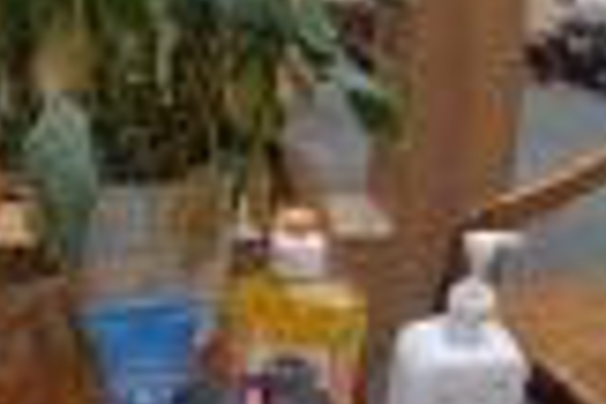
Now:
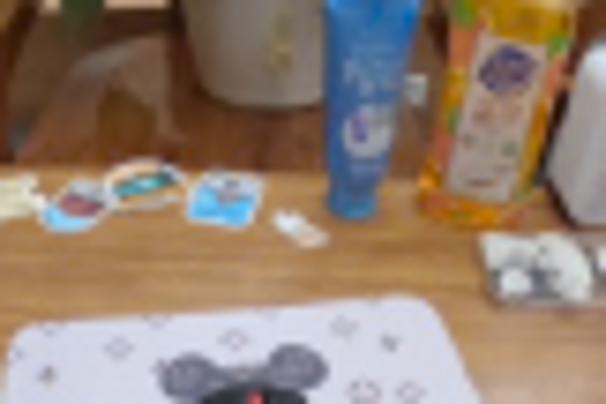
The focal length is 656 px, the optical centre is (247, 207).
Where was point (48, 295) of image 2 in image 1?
out of view
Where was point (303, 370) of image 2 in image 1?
out of view
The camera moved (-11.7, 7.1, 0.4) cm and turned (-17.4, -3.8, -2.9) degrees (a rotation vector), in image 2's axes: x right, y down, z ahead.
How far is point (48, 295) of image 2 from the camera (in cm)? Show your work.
Same point in image 1: out of view, so can't triangulate
Depth ≈ 39.5 cm
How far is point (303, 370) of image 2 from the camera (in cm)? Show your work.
Same point in image 1: out of view, so can't triangulate
Depth ≈ 35.3 cm
